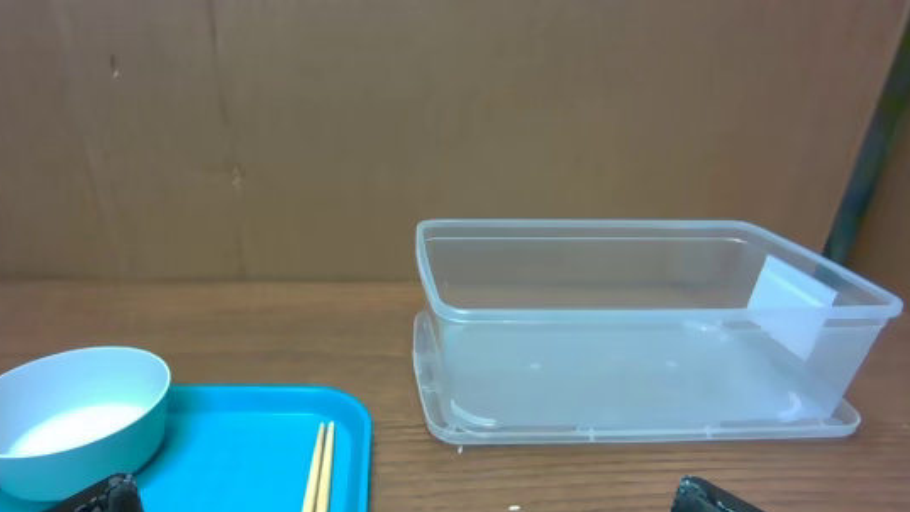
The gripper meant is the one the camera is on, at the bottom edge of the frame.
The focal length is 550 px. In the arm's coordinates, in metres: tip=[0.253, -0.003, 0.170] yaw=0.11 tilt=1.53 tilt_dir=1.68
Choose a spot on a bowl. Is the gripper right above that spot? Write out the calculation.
Bowl: pixel (61, 421)
Spot straight below the gripper: below the picture
Gap right in the picture ~ -0.242 m
Gap up in the picture ~ 0.238 m
Picture right, in the arm's axes = (cos(yaw), sin(yaw)) = (cos(0.11), sin(0.11)) = (0.994, 0.110)
Picture up, in the arm's axes = (-sin(yaw), cos(yaw)) = (-0.110, 0.994)
Move = gap right * picture right + gap up * picture up = -0.242 * (0.994, 0.110) + 0.238 * (-0.110, 0.994) = (-0.267, 0.210) m
New position = tip + move = (0.253, -0.003) + (-0.267, 0.210) = (-0.014, 0.207) m
Length of the move = sqrt((-0.267)**2 + 0.210**2) = 0.340 m
Lined up (within 0.02 m)? 0.340 >= 0.02, so no
